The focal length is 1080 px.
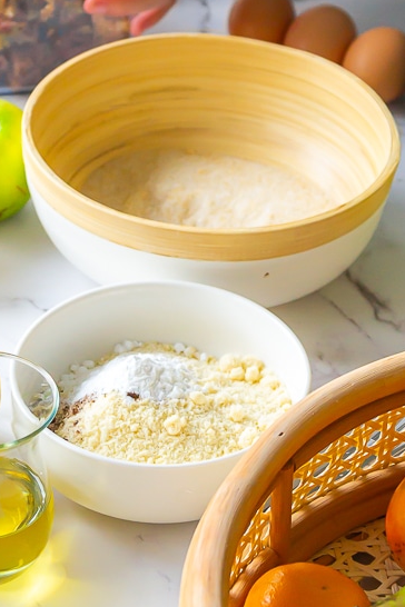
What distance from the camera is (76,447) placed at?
2.09 feet

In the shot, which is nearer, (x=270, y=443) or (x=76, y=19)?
(x=270, y=443)

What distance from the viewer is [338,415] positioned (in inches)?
21.9

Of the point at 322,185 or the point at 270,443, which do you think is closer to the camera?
the point at 270,443

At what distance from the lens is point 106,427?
67cm

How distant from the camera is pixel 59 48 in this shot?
3.28 feet

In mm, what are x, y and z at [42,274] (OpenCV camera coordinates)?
(-130, -24, 878)

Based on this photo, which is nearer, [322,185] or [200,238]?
[200,238]

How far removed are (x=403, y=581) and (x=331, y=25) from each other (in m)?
0.61

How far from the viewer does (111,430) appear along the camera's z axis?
0.67 meters

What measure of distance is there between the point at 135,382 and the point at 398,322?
26 cm

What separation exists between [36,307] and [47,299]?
0.04ft

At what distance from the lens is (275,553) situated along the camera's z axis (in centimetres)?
59

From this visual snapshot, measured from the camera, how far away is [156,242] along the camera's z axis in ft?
2.48

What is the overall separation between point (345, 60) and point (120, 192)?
294 millimetres

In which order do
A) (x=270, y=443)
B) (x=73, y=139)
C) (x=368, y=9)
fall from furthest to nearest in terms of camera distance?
(x=368, y=9) > (x=73, y=139) > (x=270, y=443)

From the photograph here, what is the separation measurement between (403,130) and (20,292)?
1.39ft

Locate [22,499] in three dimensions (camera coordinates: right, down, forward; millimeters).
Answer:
(-105, 114, 639)

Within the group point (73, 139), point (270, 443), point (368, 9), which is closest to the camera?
point (270, 443)

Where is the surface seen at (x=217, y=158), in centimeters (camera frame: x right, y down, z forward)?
(1, -13, 96)

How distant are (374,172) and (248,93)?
0.16 metres

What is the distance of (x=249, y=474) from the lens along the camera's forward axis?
0.50 metres

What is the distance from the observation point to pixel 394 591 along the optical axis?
2.02 feet
